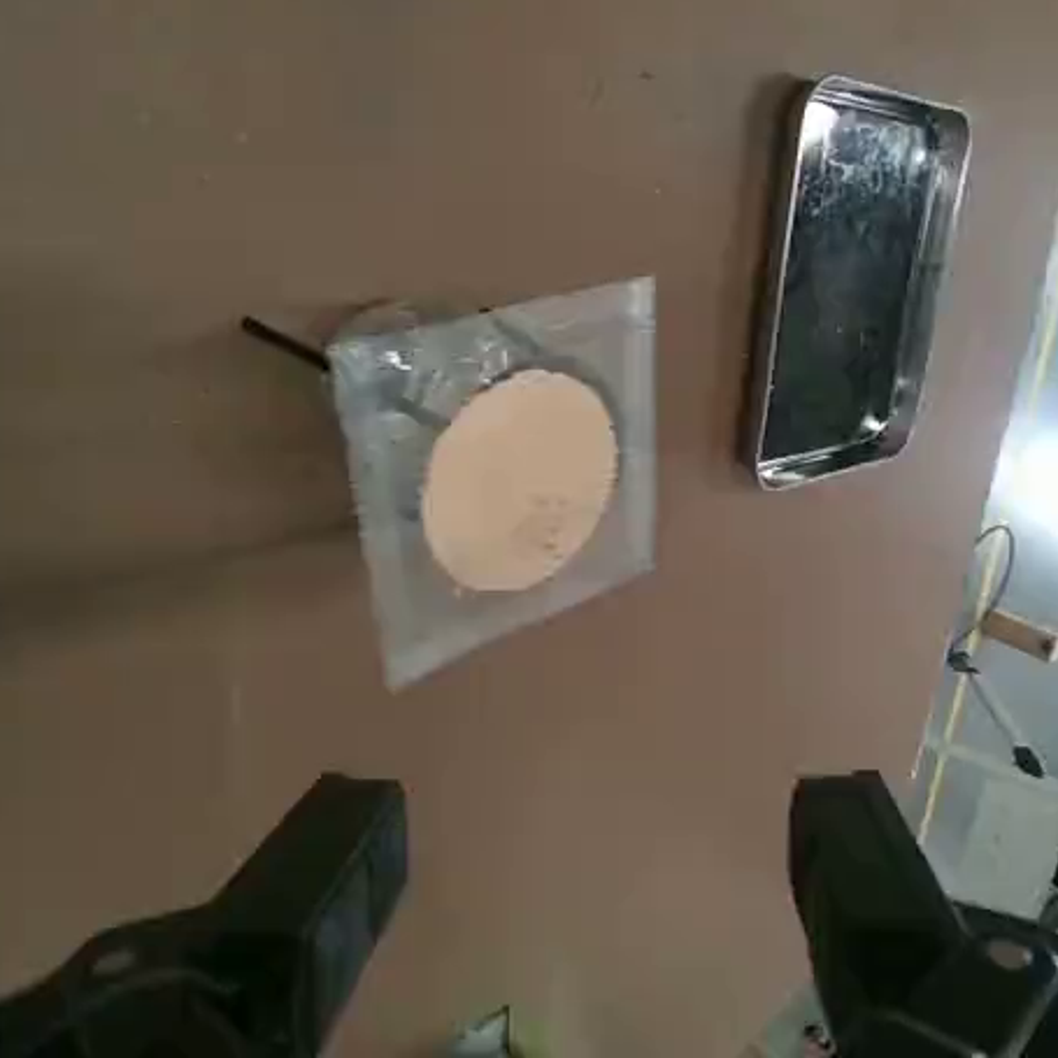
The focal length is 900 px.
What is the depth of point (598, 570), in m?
0.37
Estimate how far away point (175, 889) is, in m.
0.42
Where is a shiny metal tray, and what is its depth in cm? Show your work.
Pixel: (875, 163)
Edge pixels: (814, 478), (890, 92)
Apparent size = √((890 - 814)² + (478 - 92)²) = 393 px
Real size ≈ 26.7 cm
Depth = focal length × real size / apparent size = 900 × 26.7 / 393 = 61.1 cm
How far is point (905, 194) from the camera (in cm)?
65.5
